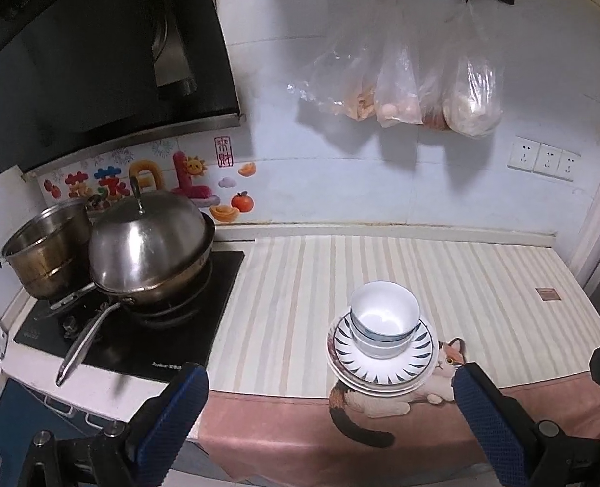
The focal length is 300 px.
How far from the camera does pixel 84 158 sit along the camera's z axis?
0.657 m

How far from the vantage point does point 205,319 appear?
0.608 meters

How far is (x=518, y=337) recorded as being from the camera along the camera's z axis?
0.498 metres

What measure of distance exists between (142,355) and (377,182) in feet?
2.245

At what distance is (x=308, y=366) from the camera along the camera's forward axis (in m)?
0.504

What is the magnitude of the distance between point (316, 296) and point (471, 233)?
50.9 cm

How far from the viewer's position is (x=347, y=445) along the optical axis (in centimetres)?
37.8

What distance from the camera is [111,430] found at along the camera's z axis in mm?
63

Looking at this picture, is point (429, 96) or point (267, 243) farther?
point (267, 243)

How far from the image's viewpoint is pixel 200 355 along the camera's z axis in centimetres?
53.2

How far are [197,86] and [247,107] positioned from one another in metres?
0.146

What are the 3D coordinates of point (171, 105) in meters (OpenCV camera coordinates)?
(-0.284, -0.308, 0.560)

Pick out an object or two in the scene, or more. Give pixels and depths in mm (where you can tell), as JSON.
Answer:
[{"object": "lidded steel wok", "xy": [150, 248], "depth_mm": 500}, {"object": "black cooktop", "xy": [141, 336], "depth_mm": 565}, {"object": "steel pot", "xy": [50, 253]}, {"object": "range hood", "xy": [82, 47]}, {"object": "striped counter mat", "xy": [450, 282], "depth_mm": 661}]

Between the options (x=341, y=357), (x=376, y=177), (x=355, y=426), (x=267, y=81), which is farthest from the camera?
(x=376, y=177)

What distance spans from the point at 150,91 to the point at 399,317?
0.573 meters

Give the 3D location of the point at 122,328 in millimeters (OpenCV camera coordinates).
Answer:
(-419, 184, 583)

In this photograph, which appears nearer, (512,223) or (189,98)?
(189,98)

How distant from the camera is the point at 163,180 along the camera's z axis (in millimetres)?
769
